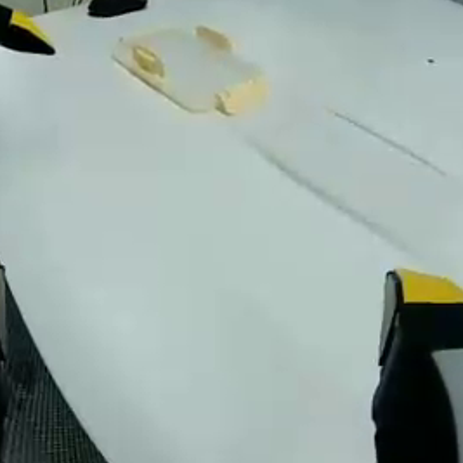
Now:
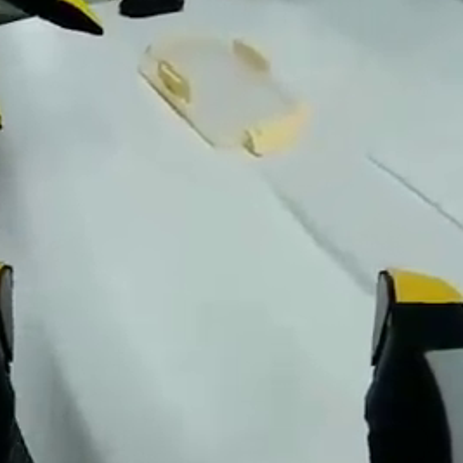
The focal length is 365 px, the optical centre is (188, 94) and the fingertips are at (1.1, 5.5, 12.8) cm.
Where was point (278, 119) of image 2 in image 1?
[245, 85]
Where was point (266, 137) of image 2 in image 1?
[235, 100]
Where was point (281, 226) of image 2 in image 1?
[258, 167]
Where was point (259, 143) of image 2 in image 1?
[229, 104]
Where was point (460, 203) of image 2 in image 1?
[421, 142]
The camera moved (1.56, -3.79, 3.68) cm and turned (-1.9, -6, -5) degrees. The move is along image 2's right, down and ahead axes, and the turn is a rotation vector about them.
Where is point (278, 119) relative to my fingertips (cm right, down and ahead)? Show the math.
Match in image 1: (245, 85)
Lens distortion: small
Without the rotation = (245, 85) rotated by (1.9, 6, 5) degrees = (286, 79)
Shift in y = 79 - 119 = -40 px
Pixels from centre = 79 - 94 = -15 px
Depth = (focal length · move down - pixels from centre · move ahead) / shift = (365 · (-3.79) - (-15) · 3.68) / (-40) = (-1383.35 - (-55.2)) / (-40) = -1328.15 / (-40) = 33.2 cm
Right of the camera ≈ 8.5 cm
Down from the camera ≈ 2.3 cm
Offset = (right, down, depth) - fingertips = (8.5, 2.3, 33.2) - (1.1, 5.5, 12.8) = (7.4, -3.2, 20.4) cm
Would the fingertips close on that exact spot? no
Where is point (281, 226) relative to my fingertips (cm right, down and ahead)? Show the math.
Match in image 1: (258, 167)
Lens distortion: too large to triangulate
Depth by eye ≈ 24.2 cm
Right of the camera ≈ 6.6 cm
Down from the camera ≈ 9.4 cm
Offset = (right, down, depth) - fingertips = (6.6, 9.4, 24.2) - (1.1, 5.5, 12.8) = (5.5, 3.9, 11.4) cm
Would the fingertips close on that exact spot? no
